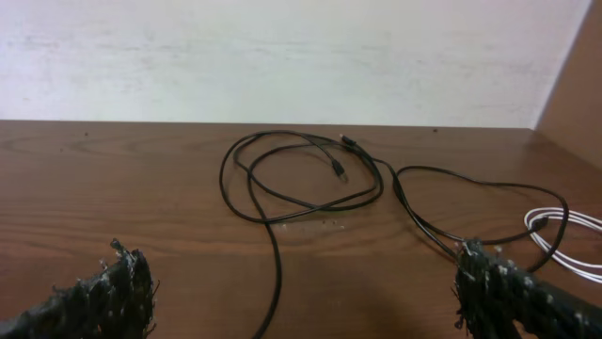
Operator: I need the distance between the fingertips and the small plug at (337, 166).
Robot: Approx. 38.6cm
